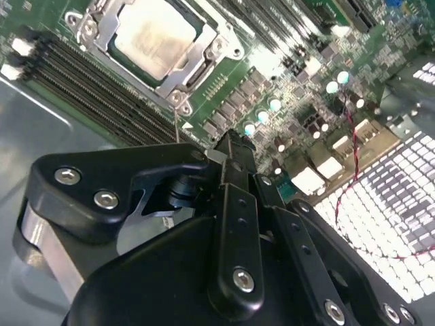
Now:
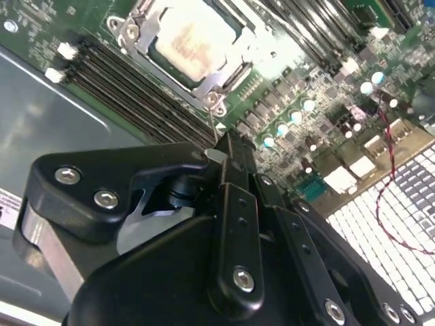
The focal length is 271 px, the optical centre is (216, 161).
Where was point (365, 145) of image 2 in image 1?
[333, 146]
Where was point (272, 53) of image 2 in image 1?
[235, 51]
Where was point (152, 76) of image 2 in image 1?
[115, 74]
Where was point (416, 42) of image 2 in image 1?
[382, 42]
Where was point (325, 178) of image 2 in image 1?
[292, 180]
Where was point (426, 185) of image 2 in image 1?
[388, 186]
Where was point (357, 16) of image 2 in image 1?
[319, 15]
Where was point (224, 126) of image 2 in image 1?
[191, 126]
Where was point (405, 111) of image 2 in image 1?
[372, 112]
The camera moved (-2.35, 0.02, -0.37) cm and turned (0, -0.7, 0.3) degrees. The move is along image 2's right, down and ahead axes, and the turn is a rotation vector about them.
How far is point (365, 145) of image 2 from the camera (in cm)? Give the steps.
In image 1: (333, 146)
Lens distortion: small
Without the rotation = (333, 146) rotated by (0, 0.7, -0.3) degrees = (337, 145)
Disparity in x = 337 - 365 = -28 px
Pixels from centre = 337 - 216 = 121 px
Depth = (focal length * move right - pixels from centre * move ahead) / disparity = (271 * (-2.35) - 121 * (-0.37)) / (-28) = (-636.85 - (-44.77)) / (-28) = -592.08 / (-28) = 21.1 cm
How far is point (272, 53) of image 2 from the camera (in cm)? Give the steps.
In image 1: (235, 51)
Lens distortion: small
Without the rotation = (235, 51) rotated by (0, 0.7, -0.3) degrees = (238, 51)
Disparity in x = 238 - 272 = -34 px
Pixels from centre = 238 - 216 = 22 px
Depth = (focal length * move right - pixels from centre * move ahead) / disparity = (271 * (-2.35) - 22 * (-0.37)) / (-34) = (-636.85 - (-8.14)) / (-34) = -628.71 / (-34) = 18.5 cm
